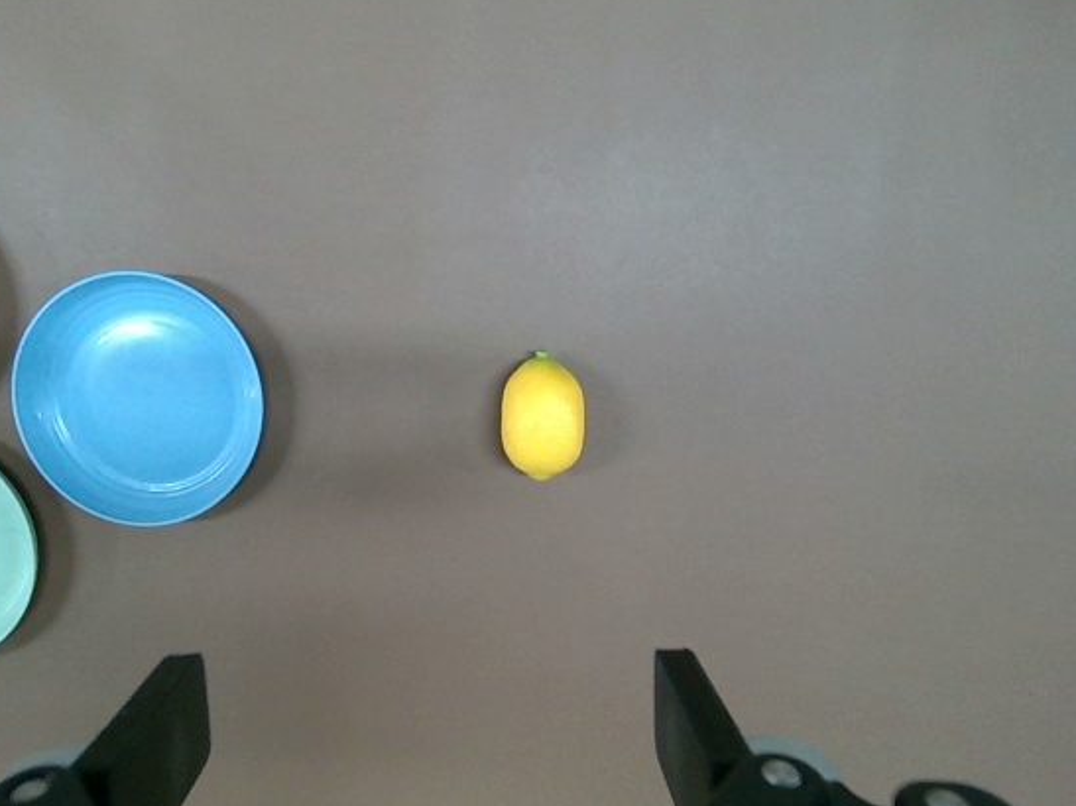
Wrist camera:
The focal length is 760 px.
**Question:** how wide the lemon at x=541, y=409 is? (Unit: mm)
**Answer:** 56 millimeters

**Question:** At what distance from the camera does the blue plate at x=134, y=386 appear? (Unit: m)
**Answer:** 0.592 meters

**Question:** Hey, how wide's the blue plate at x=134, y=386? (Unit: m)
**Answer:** 0.196 meters

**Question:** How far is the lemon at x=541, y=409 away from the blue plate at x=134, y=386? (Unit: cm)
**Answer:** 32.0 centimeters

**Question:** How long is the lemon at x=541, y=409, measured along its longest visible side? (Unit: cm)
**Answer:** 9.0 centimeters

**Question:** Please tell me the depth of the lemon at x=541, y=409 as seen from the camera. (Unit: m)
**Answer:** 0.524 meters

